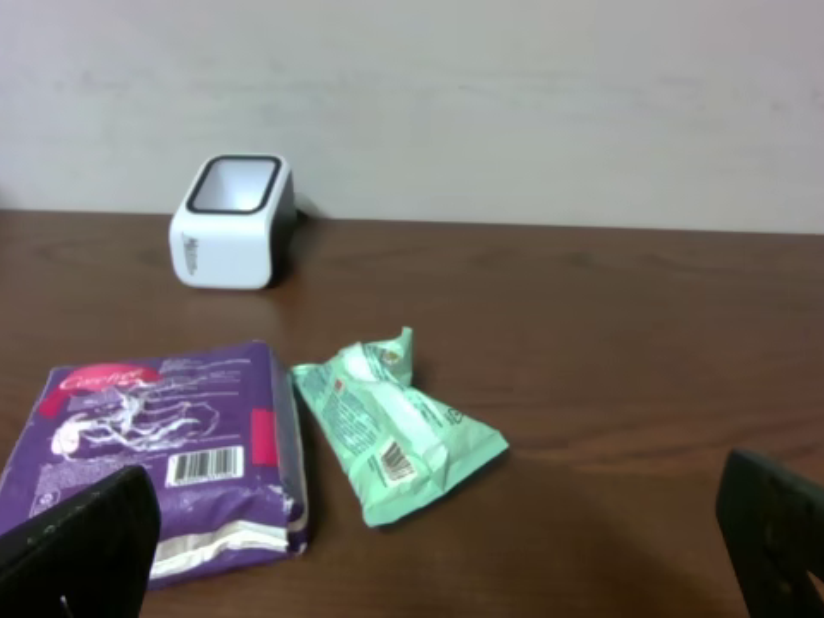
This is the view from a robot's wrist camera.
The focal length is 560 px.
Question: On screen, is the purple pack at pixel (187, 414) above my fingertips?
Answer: yep

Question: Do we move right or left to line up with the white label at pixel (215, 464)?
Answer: left

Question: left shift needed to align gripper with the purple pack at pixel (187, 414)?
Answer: yep

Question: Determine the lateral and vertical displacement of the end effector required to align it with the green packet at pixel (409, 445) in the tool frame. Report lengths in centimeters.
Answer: 0.9 left; 11.2 down

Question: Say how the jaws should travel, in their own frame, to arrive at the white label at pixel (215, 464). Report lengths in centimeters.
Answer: 9.3 left; 9.3 down; 12.0 forward

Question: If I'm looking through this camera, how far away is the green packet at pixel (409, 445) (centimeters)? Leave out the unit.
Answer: 28.5

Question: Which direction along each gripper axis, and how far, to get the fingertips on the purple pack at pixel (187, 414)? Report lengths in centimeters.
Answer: 11.5 left; 8.7 down; 14.9 forward

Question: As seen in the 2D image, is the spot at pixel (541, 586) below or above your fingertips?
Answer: below

